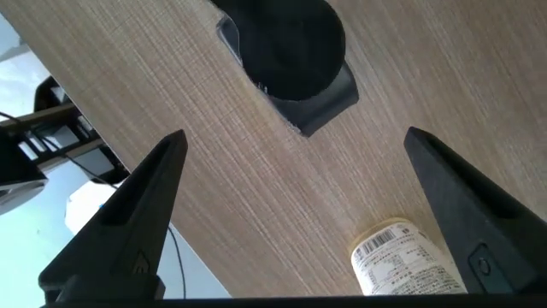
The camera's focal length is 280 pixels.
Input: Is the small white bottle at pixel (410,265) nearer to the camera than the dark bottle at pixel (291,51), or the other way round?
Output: dark bottle
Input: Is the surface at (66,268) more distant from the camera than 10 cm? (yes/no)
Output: no
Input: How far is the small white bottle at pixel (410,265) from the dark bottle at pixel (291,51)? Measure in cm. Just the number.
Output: 15.3
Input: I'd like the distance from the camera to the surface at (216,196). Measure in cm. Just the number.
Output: 23.1
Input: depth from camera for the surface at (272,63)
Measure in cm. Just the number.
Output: 8.4
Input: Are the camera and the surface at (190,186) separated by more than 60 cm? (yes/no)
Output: no
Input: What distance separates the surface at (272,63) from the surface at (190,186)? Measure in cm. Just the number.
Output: 17.0
